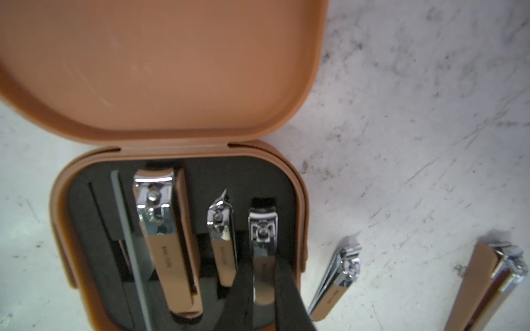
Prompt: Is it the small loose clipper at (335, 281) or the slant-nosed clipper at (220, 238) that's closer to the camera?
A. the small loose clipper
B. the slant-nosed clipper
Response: B

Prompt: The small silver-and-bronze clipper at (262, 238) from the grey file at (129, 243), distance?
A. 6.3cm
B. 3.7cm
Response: A

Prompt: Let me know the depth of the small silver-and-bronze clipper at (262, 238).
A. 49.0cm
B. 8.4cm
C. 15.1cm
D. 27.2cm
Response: B

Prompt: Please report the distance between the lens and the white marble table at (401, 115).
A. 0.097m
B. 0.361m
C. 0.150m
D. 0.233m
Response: A

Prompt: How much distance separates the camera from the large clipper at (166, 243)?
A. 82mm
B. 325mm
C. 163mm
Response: A

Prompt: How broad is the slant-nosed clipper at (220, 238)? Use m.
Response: 0.012m.

